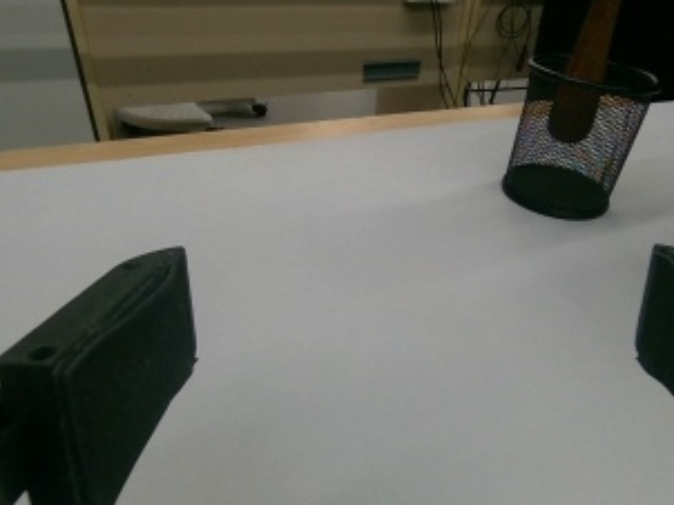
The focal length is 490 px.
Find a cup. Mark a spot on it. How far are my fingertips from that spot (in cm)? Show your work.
Where the fingertips would meet: pixel (403, 269), depth: about 11.4 cm
Cup: pixel (561, 177), depth: about 34.6 cm
Forward = object depth - fingertip depth = 34.6 - 11.4 = 23.2 cm
Right of the fingertips: about 13.3 cm
Down from the fingertips: about -5.0 cm
Distance = sqrt(forward^2 + right^2 + down^2) = sqrt(23.2^2 + 13.3^2 + (-5.0)^2) = 27.2 cm
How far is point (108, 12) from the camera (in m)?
1.173
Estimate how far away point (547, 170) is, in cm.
34.9
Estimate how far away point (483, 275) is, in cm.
29.1
